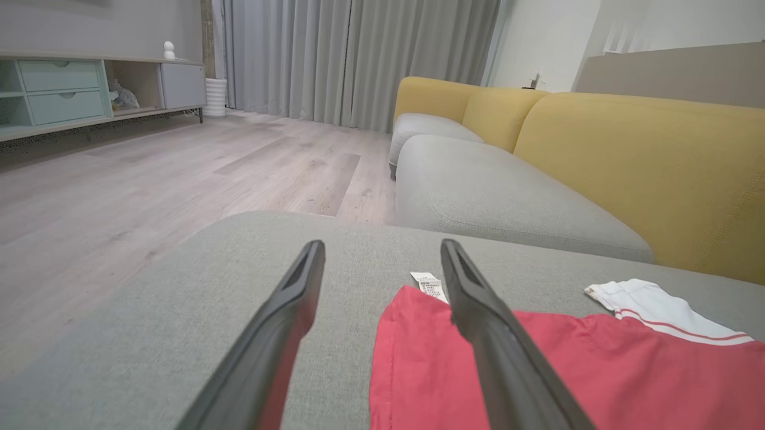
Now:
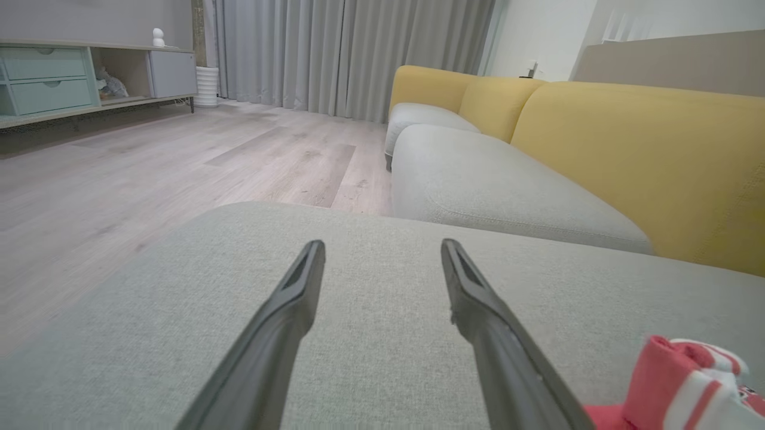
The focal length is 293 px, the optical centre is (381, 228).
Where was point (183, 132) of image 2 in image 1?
[192, 142]
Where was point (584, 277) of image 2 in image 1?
[582, 284]
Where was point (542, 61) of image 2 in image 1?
[544, 72]
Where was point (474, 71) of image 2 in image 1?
[477, 82]
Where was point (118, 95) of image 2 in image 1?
[129, 106]
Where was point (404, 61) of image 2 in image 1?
[408, 72]
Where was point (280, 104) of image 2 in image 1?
[286, 114]
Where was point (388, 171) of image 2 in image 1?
[393, 180]
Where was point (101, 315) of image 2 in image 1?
[125, 317]
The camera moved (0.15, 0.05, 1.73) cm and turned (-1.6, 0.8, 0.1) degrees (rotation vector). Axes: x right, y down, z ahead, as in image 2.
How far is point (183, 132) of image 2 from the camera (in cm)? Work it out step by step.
Same point in image 1: (192, 142)
Lens distortion: small
Without the rotation = (192, 142) rotated by (1.6, -0.8, -0.1) degrees = (184, 133)
Shift in x = 184 - 183 = 1 px, too small to triangulate
Estimated depth ~ 196.1 cm
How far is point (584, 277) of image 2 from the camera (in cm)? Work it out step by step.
Same point in image 1: (582, 284)
Lens distortion: small
Without the rotation = (582, 284) rotated by (1.6, -0.8, -0.1) degrees = (575, 275)
Shift in x = 575 - 584 = -9 px, too small to triangulate
Estimated depth ~ 35.2 cm
